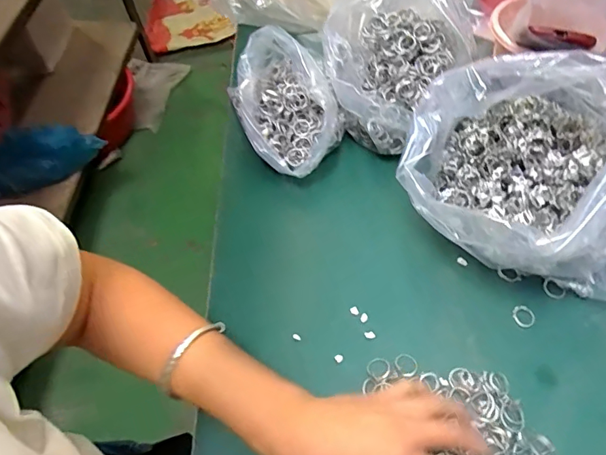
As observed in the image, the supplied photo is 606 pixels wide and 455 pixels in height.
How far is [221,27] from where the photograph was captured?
1844mm

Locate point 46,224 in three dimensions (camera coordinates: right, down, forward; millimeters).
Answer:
(-166, -2, 311)

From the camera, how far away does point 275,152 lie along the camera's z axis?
1.726 ft

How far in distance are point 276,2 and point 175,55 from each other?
1.28m

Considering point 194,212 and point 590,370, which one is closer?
point 590,370

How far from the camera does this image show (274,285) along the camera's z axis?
1.579 ft

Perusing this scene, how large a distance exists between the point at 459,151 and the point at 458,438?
0.28 meters

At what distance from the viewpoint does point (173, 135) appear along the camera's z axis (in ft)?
5.22

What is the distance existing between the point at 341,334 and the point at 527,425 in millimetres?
177

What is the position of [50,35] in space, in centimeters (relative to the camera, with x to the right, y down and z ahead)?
(-69.9, -53.5, 130.6)

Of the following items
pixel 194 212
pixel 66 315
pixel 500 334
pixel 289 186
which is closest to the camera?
pixel 66 315

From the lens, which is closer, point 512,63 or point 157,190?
point 512,63

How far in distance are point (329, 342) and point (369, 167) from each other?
8.95 inches

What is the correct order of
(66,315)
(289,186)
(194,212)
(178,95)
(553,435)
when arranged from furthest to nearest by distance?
(178,95)
(194,212)
(289,186)
(553,435)
(66,315)

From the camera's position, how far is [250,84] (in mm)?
527

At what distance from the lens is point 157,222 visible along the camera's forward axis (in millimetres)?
1540

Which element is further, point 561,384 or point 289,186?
point 289,186

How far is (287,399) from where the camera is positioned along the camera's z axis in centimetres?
33.2

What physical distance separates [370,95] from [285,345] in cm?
29.9

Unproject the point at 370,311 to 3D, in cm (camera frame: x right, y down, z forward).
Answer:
(6.7, 8.3, 45.6)

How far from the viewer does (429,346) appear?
1.419ft

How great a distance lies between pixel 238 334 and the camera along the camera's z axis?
0.45 metres

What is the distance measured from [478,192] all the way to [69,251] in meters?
0.35
